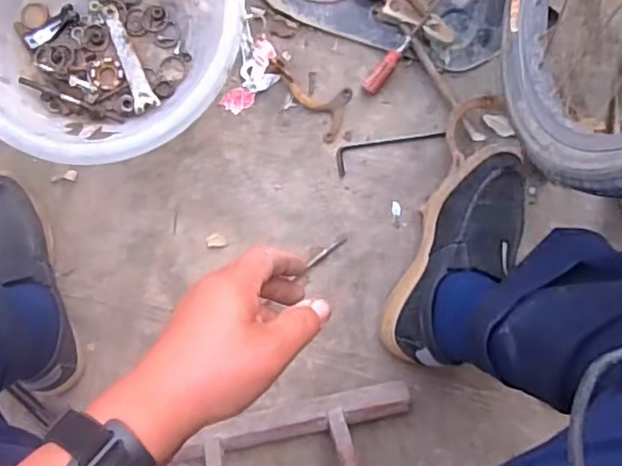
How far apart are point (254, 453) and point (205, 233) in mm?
273

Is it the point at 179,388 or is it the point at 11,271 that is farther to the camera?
the point at 11,271

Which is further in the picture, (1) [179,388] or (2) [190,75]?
(2) [190,75]

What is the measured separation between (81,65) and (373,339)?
1.603ft

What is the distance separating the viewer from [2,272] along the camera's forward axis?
2.201ft

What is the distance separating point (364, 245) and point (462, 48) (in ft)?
0.884

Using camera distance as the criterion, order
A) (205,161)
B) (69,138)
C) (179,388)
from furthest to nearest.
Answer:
(205,161) > (69,138) > (179,388)

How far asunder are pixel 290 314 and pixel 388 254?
0.405 m

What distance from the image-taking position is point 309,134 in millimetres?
762

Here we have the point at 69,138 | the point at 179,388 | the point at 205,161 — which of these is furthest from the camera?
the point at 205,161

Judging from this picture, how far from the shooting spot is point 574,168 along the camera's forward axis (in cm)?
51.6

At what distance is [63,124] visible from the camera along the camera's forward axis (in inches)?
27.41

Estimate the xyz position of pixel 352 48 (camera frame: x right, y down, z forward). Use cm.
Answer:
(5.1, -22.8, 76.0)

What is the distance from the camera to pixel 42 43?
693 mm

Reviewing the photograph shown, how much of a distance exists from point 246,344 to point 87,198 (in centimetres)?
45.5

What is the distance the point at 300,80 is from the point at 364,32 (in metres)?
0.098

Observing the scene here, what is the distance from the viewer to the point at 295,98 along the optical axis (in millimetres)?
744

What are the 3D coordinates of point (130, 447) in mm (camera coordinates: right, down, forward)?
(-92, 109, 317)

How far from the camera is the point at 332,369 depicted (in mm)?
776

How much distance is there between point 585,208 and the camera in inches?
31.73

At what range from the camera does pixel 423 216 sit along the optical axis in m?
0.767

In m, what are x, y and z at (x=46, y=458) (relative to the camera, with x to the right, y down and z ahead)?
(-0.135, 0.116, 0.311)

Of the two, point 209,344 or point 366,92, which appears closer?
point 209,344
